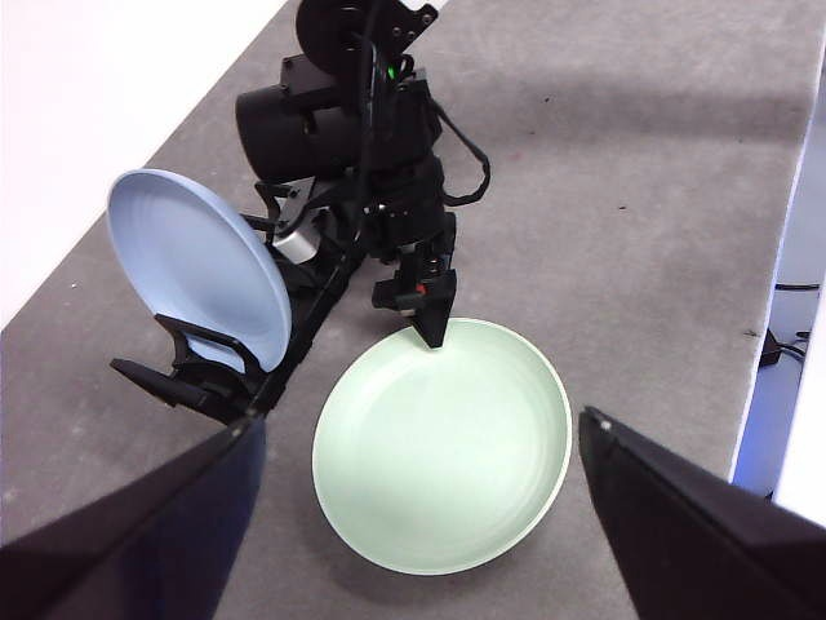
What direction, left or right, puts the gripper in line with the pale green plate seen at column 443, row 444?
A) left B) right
B
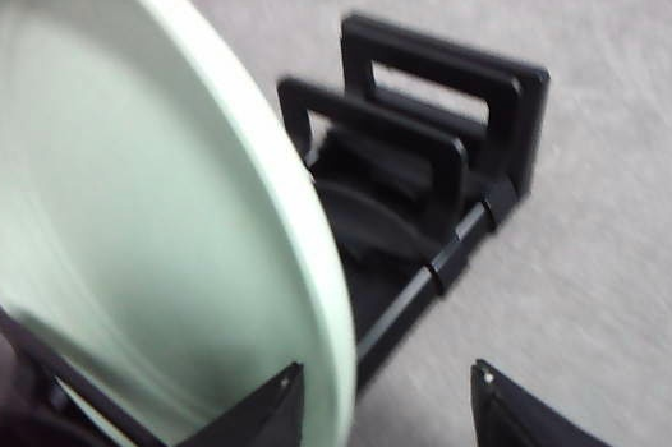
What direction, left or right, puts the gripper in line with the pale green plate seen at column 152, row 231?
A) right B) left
B
